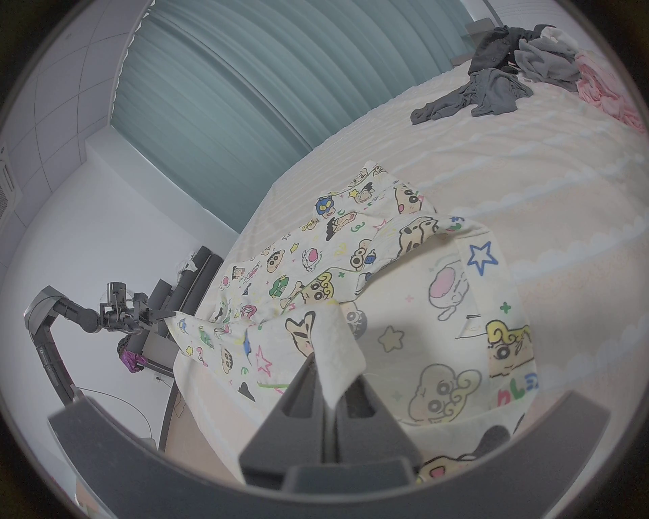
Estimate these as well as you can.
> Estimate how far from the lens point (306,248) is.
Around 319 millimeters
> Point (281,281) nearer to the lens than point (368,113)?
Yes
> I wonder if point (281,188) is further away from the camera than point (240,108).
No
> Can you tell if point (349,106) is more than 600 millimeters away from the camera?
Yes
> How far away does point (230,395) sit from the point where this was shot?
Around 209 millimeters
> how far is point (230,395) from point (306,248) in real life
Around 281 millimeters
